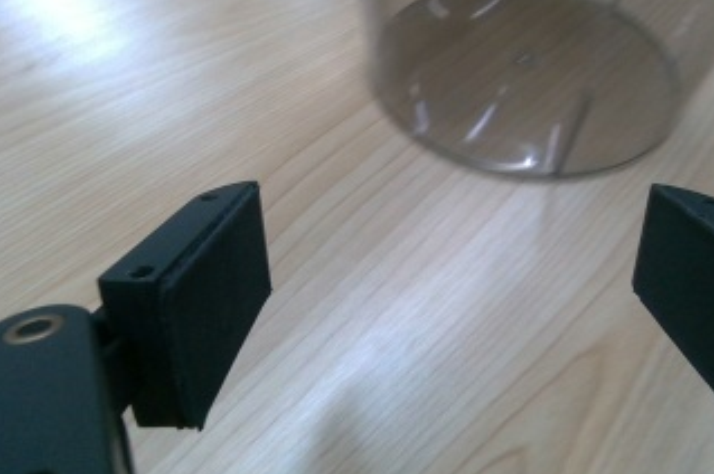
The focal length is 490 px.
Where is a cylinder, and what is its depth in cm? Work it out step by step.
Pixel: (542, 54)
Edge pixels: (370, 67), (710, 67)
Size in pixels = 710 - 370 = 340 px
Real size ~ 16.1 cm
Depth = focal length * real size / size in pixels = 490 * 16.1 / 340 = 23.2 cm
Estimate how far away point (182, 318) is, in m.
0.070
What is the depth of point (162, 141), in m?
0.194
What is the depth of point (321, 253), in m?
0.165
